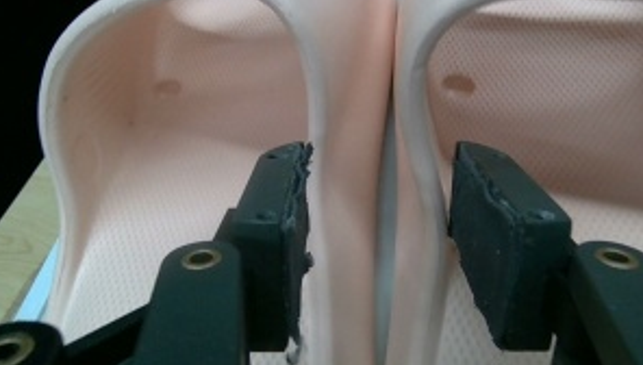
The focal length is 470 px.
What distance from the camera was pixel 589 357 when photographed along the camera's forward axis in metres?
0.069

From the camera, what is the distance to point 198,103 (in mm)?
195

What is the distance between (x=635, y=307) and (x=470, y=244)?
0.034 meters

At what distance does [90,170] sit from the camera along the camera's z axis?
0.158 meters

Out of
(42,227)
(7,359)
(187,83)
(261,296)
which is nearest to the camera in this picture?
(7,359)

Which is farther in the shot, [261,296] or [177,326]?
[261,296]

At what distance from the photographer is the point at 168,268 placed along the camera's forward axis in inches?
2.74

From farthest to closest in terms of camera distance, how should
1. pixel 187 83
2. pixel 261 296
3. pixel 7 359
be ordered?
pixel 187 83
pixel 261 296
pixel 7 359

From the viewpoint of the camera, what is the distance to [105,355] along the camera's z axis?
0.223ft

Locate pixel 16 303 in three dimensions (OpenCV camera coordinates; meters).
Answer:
(-0.245, 0.097, 0.395)

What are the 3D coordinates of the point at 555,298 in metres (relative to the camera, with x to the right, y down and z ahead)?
(0.037, 0.019, 0.075)

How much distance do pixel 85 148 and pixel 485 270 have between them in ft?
0.427

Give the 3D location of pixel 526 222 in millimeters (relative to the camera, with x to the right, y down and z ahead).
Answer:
(32, 6, 72)

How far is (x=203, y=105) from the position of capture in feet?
0.639

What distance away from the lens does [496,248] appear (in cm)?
7.9

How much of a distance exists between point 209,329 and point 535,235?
4.9 cm

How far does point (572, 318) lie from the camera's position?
0.072 metres

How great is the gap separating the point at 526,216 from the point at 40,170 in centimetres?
49.6

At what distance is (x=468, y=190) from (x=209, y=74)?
138mm

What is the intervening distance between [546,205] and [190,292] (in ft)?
0.184

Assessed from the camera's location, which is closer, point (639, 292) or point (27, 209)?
point (639, 292)

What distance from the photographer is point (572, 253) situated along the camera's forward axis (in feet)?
0.237
